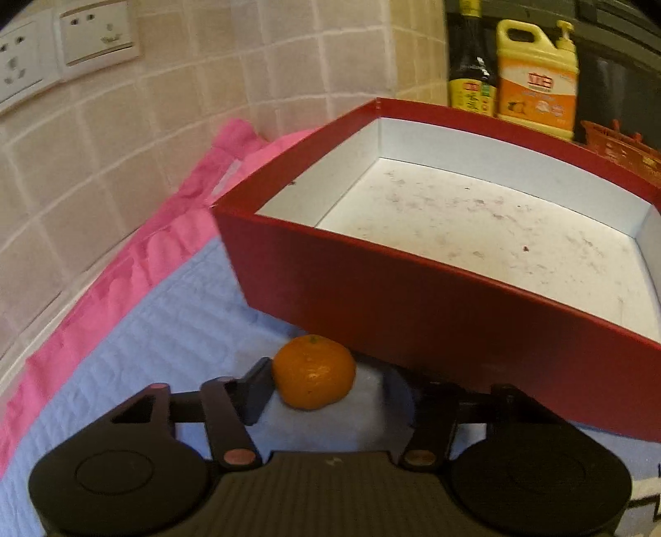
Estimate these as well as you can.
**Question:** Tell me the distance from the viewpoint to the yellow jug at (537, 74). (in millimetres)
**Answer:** 318 millimetres.

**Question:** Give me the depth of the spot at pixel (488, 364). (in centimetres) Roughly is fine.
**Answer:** 10 centimetres.

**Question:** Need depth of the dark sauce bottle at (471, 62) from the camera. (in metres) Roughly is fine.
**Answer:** 0.36 metres.

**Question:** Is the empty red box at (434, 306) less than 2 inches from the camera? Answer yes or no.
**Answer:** No.

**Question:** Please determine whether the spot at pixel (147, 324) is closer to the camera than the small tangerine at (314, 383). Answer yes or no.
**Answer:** No.

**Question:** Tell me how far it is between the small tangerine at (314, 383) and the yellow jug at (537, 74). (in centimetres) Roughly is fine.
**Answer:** 55 centimetres.

